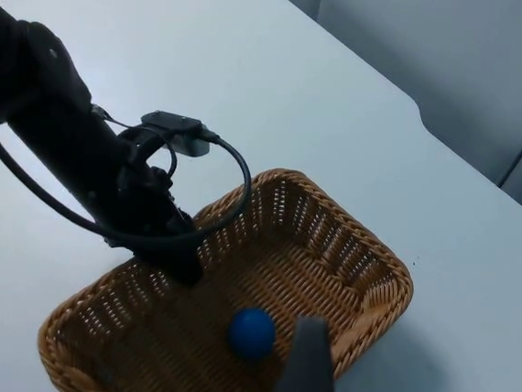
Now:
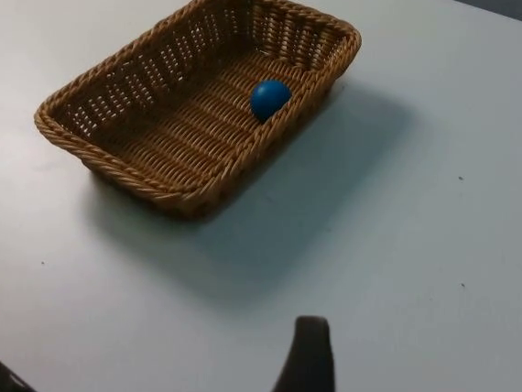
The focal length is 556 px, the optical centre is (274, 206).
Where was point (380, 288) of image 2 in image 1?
out of view
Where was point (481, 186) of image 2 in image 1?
out of view
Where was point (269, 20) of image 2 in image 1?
[320, 220]
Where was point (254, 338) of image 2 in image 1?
out of view
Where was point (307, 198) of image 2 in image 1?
out of view
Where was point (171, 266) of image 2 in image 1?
out of view
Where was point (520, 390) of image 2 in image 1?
out of view
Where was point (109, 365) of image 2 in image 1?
out of view
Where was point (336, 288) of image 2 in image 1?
out of view
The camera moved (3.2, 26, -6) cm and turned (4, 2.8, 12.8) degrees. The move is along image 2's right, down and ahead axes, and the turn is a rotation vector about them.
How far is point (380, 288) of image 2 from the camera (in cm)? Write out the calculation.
In image 1: out of view, so can't triangulate
Depth ~ 45.2 cm
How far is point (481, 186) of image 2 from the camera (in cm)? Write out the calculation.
In image 1: out of view, so can't triangulate
Depth ~ 52.5 cm
